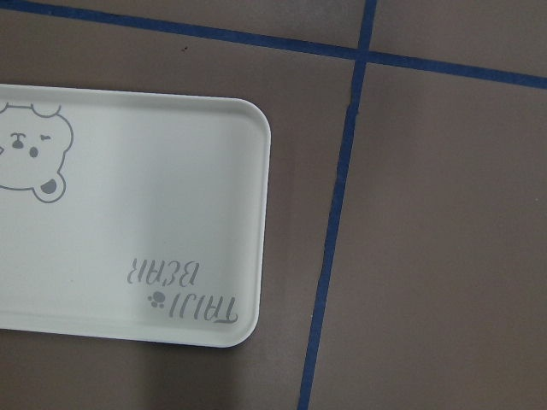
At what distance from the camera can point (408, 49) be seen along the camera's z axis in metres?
0.353

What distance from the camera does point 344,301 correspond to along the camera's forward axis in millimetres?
363

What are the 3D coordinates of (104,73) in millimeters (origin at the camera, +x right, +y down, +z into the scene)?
(-155, -119, 360)

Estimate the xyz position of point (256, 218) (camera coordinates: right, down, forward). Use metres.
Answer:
(-0.016, 0.013, 0.361)

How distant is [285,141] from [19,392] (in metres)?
0.346

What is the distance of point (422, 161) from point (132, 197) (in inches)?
10.49

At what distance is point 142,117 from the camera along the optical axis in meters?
0.359

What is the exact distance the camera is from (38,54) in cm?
36.0

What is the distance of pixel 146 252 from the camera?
0.365 m

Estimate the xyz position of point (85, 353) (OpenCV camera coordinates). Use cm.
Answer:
(-17.7, 14.0, 37.0)

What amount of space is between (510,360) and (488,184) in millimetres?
165

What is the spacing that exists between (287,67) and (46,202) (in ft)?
0.834

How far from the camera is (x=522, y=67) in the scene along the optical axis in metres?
0.352

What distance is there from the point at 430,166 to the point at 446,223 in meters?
0.054

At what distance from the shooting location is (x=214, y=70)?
358 millimetres

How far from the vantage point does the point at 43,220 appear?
366 mm

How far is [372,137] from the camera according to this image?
357mm

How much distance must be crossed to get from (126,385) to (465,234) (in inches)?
13.51
